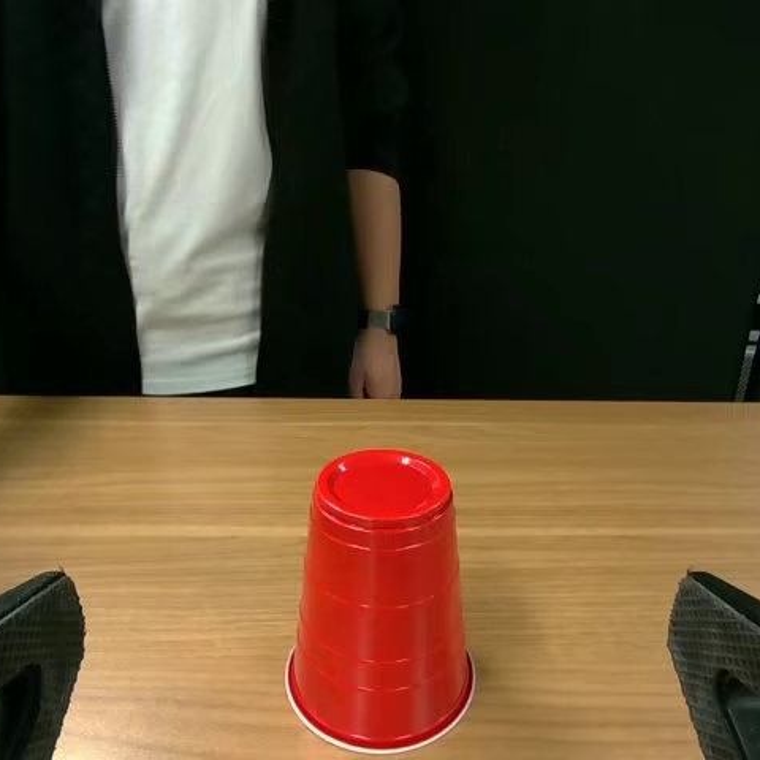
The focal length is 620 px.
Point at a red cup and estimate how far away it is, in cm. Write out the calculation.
Location: (380, 673)
Endpoints: (300, 611), (459, 592)
Size in the image = √((459 - 300)² + (611 - 592)²) = 160 px
Real size ≈ 7.6 cm
Distance from the camera = focal length × real size / size in the image = 620 × 7.6 / 160 = 29.4 cm
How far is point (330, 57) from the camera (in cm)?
59.8
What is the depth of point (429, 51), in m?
0.72
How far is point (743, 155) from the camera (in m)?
0.77
